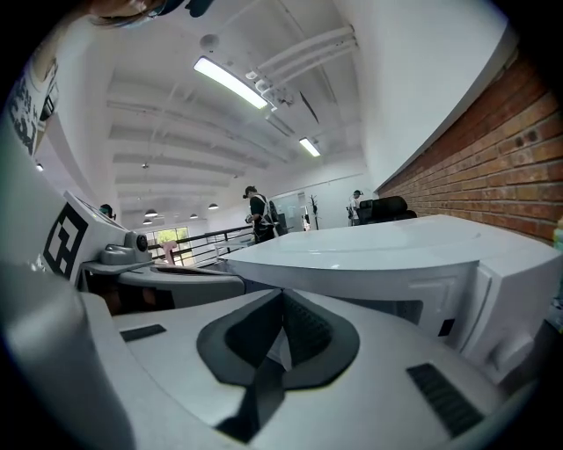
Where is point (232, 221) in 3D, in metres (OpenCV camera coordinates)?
(-1.988, -0.094, 5.009)

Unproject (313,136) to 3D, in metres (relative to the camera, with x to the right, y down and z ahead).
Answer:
(0.759, -2.187, 2.952)

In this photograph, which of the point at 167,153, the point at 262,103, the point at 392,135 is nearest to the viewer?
the point at 392,135

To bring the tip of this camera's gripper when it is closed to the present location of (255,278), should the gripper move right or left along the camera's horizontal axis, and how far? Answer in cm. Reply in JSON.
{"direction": "left", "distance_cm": 3.4}

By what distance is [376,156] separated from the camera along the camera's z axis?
211.8cm

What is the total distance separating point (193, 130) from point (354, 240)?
3827 millimetres

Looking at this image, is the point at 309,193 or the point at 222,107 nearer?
the point at 222,107

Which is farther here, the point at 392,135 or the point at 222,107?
the point at 222,107

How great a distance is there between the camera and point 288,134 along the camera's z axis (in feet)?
8.663

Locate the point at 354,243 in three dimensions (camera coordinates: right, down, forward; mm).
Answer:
(104, 28, 178)

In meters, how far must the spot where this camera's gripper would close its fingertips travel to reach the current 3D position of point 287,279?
0.046

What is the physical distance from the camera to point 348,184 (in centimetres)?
409.0

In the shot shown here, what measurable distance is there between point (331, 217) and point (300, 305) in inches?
188.04

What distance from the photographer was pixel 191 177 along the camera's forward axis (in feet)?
13.364

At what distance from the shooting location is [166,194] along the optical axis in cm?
396.0

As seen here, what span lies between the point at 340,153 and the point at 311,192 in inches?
67.70

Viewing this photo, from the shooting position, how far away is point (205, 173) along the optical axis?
4198mm

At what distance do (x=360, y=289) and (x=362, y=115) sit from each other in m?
3.358

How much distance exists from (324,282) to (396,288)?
0.066m

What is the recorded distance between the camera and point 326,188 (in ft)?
14.820

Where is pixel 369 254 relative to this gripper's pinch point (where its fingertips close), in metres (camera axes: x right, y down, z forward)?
(0.096, -0.021, 0.016)

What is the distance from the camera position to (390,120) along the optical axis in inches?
39.61

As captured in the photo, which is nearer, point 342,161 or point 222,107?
point 222,107

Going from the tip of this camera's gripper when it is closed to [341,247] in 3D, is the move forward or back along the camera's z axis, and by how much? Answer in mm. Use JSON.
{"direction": "forward", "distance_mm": 64}

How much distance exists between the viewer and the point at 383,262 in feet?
0.322

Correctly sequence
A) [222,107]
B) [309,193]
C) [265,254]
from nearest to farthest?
[265,254]
[222,107]
[309,193]

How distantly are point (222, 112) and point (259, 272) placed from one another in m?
3.269
